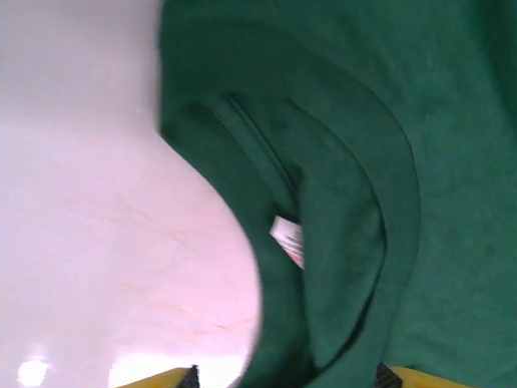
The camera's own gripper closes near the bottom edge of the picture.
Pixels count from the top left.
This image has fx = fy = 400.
From the wrist camera's point of view, how high or low is the green cloth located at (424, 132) relative to the gripper's aim? Round it. Tell me briefly. Answer: Around 4 cm up, I think.
How far ahead of the fingertips is the white size label, measured along the gripper's pointing direction? Round it. Tell me briefly. Answer: Estimated 10 cm.
lateral offset of the green cloth from the gripper fingers? Round it. Tell me briefly. Answer: Close to 6 cm to the right.
The green cloth: still ahead of the fingertips after they advance 5 cm in the direction they face? (yes/no) Answer: yes
